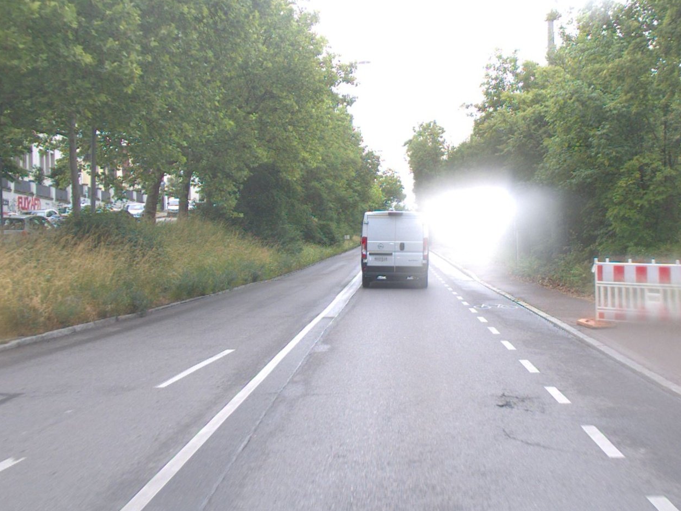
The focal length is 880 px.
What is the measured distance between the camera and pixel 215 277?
24839 mm

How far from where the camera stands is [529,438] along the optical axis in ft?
21.9

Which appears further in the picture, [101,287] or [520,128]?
[520,128]

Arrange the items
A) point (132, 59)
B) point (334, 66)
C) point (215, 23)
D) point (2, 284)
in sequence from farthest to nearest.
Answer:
1. point (334, 66)
2. point (215, 23)
3. point (132, 59)
4. point (2, 284)

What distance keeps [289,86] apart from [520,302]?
2158 cm

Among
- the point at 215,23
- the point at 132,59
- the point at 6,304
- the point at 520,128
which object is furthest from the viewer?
the point at 520,128

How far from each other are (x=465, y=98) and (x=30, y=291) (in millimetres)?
28753

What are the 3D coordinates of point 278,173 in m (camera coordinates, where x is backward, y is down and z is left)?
(-49.03, -4.29, 3.41)

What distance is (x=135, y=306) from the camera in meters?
18.3

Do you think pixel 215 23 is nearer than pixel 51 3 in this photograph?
No

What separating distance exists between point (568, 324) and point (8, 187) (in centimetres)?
4763

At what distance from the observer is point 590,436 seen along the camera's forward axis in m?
6.71

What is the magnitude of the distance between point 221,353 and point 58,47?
7.12 metres

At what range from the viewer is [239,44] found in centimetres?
2302

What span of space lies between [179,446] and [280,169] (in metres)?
43.1

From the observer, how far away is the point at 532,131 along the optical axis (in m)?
29.1

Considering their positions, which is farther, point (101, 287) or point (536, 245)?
point (536, 245)

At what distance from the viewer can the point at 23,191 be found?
57.9 m

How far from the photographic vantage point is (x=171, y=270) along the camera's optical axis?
22927 millimetres

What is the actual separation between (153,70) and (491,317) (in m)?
8.68

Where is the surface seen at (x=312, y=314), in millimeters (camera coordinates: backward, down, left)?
(-17132, 1090, 544)

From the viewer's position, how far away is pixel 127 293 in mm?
18309

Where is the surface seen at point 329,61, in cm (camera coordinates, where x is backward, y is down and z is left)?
(-3846, -805, 48)
